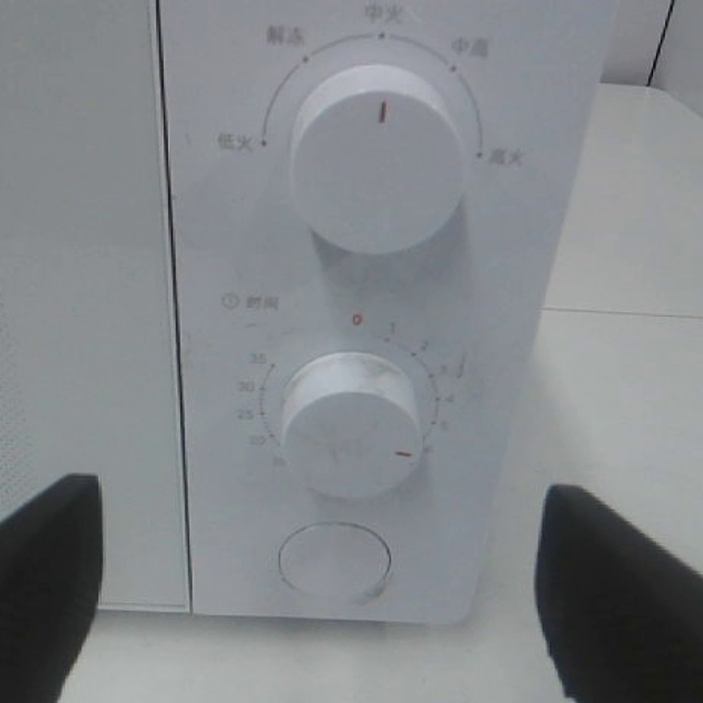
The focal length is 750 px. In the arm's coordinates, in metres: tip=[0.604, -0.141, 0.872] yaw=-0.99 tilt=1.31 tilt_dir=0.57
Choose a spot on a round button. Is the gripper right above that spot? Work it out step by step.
Round button: at (334, 562)
Spot straight below the gripper: below the image
Error right in the image ~ 0.009 m
Error up in the image ~ 0.074 m
Image right, in the arm's axes = (cos(yaw), sin(yaw)) = (cos(-0.99), sin(-0.99)) = (0.549, -0.836)
Image up, in the arm's axes = (-sin(yaw), cos(yaw)) = (0.836, 0.549)
Move = error right * image right + error up * image up = 0.009 * (0.549, -0.836) + 0.074 * (0.836, 0.549) = (0.067, 0.033) m
Goal = tip + move = (0.604, -0.141) + (0.067, 0.033) = (0.671, -0.108) m
Length of the move = sqrt(0.067**2 + 0.033**2) = 0.075 m
Lined up (within 0.02 m)? 0.075 >= 0.02, so no
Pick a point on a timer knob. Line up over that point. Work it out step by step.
Timer knob: at (352, 424)
Spot straight below the gripper: below the image
Error right in the image ~ 0.009 m
Error up in the image ~ 0.062 m
Image right, in the arm's axes = (cos(yaw), sin(yaw)) = (cos(-0.99), sin(-0.99)) = (0.549, -0.836)
Image up, in the arm's axes = (-sin(yaw), cos(yaw)) = (0.836, 0.549)
Move = error right * image right + error up * image up = 0.009 * (0.549, -0.836) + 0.062 * (0.836, 0.549) = (0.057, 0.027) m
Goal = tip + move = (0.604, -0.141) + (0.057, 0.027) = (0.661, -0.114) m
Length of the move = sqrt(0.057**2 + 0.027**2) = 0.063 m
Lined up to begin with (within 0.02 m)? 0.063 >= 0.02, so no
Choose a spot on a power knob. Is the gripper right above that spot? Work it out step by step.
Power knob: at (378, 159)
Spot straight below the gripper: below the image
Error right in the image ~ 0.008 m
Error up in the image ~ 0.069 m
Image right, in the arm's axes = (cos(yaw), sin(yaw)) = (cos(-0.99), sin(-0.99)) = (0.549, -0.836)
Image up, in the arm's axes = (-sin(yaw), cos(yaw)) = (0.836, 0.549)
Move = error right * image right + error up * image up = 0.008 * (0.549, -0.836) + 0.069 * (0.836, 0.549) = (0.062, 0.031) m
Goal = tip + move = (0.604, -0.141) + (0.062, 0.031) = (0.666, -0.110) m
Length of the move = sqrt(0.062**2 + 0.031**2) = 0.069 m
Lined up (within 0.02 m)? 0.069 >= 0.02, so no
